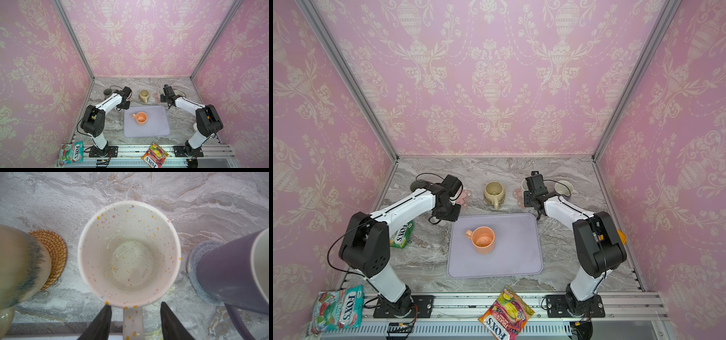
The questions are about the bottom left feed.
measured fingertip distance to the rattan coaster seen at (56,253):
0.174 m.
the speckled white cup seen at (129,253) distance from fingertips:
0.093 m.
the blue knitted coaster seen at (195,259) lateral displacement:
Right: 0.112 m.
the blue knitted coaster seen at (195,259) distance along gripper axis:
0.092 m.
